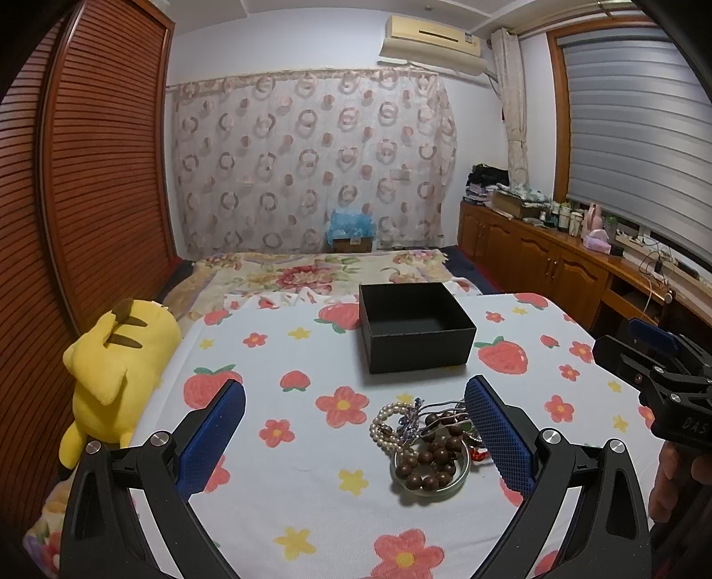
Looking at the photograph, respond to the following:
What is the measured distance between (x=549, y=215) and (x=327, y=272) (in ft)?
5.160

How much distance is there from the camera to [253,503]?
0.172 meters

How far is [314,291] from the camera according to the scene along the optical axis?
115.5cm

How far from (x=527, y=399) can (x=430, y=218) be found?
7.003 ft

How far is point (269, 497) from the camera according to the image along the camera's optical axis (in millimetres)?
179

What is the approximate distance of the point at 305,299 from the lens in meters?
0.948

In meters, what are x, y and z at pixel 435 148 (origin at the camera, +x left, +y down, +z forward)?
(-0.654, -1.263, 1.908)

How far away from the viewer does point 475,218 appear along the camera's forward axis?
2032 millimetres

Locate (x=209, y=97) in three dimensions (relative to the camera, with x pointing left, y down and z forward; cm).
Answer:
(114.1, -160.4, 145.0)

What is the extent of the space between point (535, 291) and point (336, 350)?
1.556 m

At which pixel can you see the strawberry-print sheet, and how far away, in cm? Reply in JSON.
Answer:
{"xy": [312, 446], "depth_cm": 23.1}

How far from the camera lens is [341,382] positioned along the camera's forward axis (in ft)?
1.008

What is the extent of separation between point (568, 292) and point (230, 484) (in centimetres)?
160.7

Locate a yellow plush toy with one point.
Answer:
[111,361]

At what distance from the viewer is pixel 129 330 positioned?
1.566 feet

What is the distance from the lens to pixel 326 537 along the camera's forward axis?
0.151 metres

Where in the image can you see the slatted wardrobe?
[89, 178]

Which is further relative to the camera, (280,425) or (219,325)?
(219,325)

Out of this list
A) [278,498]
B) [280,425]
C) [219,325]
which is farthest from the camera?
[219,325]

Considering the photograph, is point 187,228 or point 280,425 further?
point 187,228

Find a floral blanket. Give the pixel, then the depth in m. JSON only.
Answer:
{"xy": [312, 272], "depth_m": 1.305}
